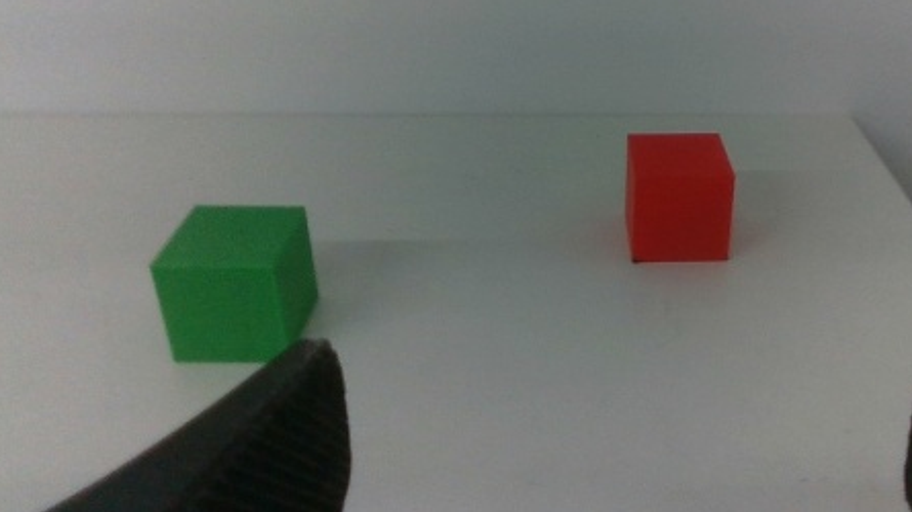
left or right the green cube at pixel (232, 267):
left
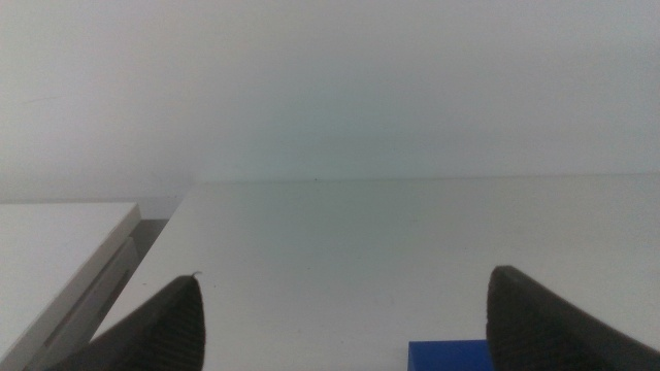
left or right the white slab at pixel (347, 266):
right
